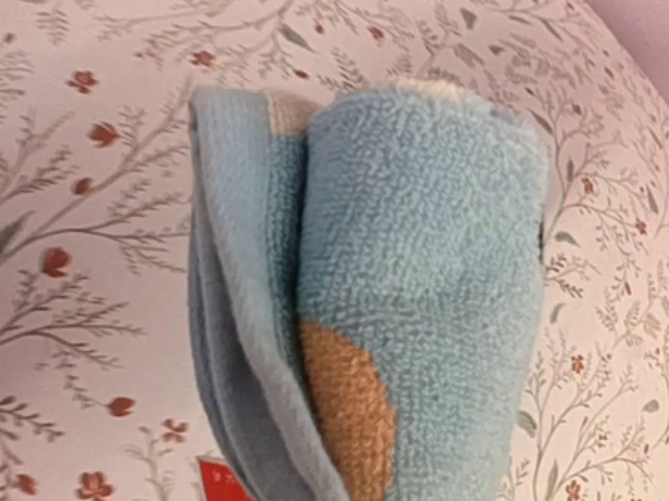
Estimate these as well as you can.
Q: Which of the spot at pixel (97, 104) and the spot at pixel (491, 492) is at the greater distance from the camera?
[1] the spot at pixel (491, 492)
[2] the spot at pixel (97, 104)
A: 2
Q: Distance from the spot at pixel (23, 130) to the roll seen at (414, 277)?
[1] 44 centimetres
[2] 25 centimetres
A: 2
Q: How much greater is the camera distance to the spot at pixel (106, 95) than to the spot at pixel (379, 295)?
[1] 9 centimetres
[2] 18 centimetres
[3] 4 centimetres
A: 2
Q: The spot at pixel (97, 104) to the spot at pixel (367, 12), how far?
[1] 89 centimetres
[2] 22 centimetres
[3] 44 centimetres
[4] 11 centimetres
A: 2
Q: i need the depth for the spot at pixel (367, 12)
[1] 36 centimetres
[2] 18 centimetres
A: 1
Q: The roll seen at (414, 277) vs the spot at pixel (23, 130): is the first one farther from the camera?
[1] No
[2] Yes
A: 1
